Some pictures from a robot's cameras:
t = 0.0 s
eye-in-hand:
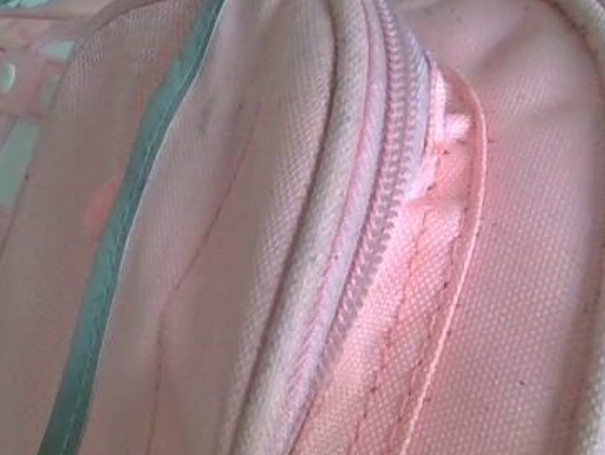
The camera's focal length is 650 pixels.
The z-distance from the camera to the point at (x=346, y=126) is 96 millimetres.
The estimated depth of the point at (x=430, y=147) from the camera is 109 millimetres.
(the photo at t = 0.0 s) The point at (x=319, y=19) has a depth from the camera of 106 millimetres.
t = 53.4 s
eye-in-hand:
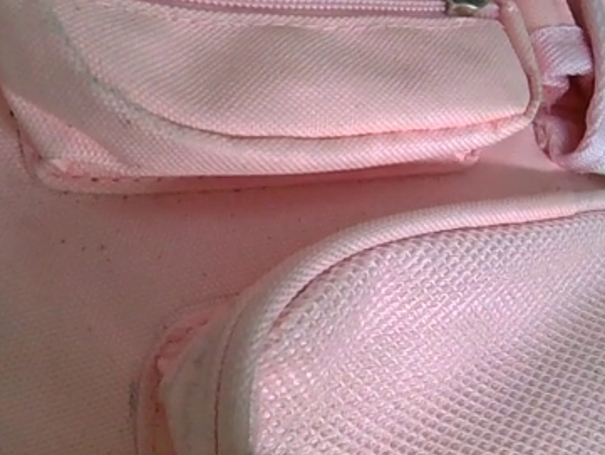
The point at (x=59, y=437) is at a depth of 92 millimetres.
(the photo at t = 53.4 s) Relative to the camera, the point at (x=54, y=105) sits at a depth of 100 millimetres.
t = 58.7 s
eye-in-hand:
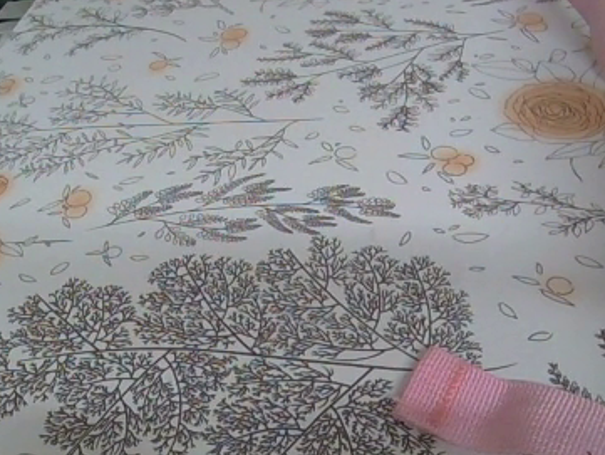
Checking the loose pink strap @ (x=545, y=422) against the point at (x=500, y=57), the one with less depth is the loose pink strap @ (x=545, y=422).
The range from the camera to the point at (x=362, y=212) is 240 millimetres.
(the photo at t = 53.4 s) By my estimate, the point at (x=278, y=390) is 85 millimetres from the camera.
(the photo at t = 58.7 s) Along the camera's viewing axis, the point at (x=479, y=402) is 182 millimetres out.
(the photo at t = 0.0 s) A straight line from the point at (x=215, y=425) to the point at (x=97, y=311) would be 50 millimetres long.
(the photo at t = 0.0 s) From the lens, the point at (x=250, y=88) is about 111 millimetres away.
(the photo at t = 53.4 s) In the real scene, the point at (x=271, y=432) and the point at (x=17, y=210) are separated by 52 millimetres, point to point.
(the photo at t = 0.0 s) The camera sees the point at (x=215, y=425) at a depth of 83 millimetres.
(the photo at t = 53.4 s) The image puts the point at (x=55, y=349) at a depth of 95 millimetres.
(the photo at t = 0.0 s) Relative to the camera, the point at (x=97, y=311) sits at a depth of 123 millimetres.
